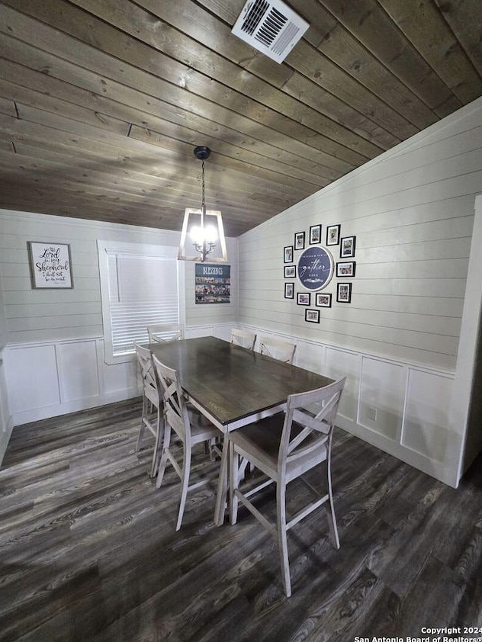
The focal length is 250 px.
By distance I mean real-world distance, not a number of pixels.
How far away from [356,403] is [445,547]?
4.04ft

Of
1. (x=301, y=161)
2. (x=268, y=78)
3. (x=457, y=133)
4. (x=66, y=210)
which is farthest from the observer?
(x=66, y=210)

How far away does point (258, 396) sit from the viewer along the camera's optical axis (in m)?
1.59

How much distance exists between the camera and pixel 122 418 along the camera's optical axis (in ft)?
9.93

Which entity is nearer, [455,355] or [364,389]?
[455,355]

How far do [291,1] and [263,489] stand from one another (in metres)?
2.92

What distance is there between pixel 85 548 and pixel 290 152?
324 cm

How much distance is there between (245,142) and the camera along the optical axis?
2044mm

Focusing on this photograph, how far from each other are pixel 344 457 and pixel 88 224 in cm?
378

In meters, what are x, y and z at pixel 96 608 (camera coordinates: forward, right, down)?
(1.25, -0.71, 1.41)

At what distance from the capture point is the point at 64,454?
2.41 m

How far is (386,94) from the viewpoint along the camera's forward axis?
168 centimetres

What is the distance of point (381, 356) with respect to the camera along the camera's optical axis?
2.43 meters

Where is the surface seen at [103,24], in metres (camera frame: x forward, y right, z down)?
(1.18, -0.65, -1.40)

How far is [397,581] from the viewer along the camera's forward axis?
1382mm

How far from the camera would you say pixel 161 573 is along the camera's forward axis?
1412mm

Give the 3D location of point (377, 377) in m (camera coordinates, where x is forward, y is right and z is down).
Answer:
(2.47, 1.34, 0.55)

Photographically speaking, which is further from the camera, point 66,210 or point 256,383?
point 66,210

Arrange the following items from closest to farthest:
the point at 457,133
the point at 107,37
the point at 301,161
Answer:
the point at 107,37
the point at 457,133
the point at 301,161

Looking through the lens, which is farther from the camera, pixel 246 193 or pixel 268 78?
pixel 246 193

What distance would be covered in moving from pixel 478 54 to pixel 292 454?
98.8 inches

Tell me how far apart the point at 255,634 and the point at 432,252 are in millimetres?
2631

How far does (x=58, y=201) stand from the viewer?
2.58 m
